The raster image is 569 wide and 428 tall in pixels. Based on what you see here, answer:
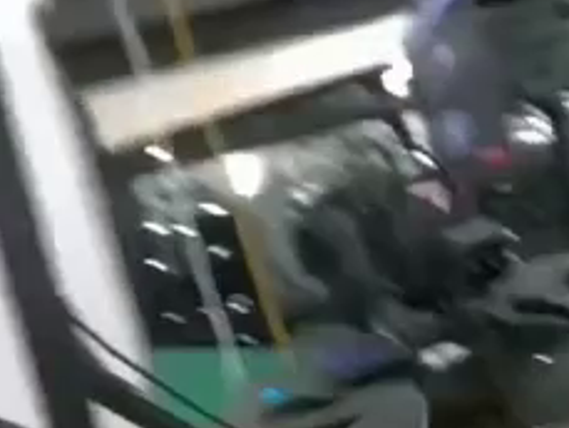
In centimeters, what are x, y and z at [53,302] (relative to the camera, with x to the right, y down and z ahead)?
(-20.2, 8.2, 79.3)

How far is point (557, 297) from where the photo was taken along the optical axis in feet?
1.99

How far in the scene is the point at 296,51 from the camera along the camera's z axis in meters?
3.72

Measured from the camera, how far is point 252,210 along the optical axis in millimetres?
3757

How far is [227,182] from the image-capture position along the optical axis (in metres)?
3.78

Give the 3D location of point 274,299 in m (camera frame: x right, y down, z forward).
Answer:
(-0.031, 0.388, 3.710)

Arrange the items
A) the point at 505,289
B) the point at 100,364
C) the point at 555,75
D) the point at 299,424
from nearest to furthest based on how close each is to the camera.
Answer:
the point at 505,289 < the point at 100,364 < the point at 299,424 < the point at 555,75

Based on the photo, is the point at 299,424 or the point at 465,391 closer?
the point at 465,391

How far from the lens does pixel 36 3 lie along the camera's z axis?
3924 mm

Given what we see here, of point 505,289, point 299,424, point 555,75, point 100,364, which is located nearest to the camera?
point 505,289

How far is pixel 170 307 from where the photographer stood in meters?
3.82

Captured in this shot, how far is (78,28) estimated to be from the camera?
3874 millimetres

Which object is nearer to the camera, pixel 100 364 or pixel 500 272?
pixel 500 272

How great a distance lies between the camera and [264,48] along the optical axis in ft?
12.32

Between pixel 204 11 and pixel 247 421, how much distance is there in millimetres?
2870

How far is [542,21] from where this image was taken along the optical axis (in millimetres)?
3658

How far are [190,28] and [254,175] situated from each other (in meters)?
0.69

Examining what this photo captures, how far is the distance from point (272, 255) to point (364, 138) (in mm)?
667

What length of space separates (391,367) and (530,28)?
2.86 meters

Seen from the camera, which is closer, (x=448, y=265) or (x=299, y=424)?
(x=448, y=265)

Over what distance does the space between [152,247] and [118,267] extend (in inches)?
6.87

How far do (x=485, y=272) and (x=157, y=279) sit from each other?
10.763ft

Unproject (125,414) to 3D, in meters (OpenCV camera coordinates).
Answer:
(-0.142, 0.186, 0.785)
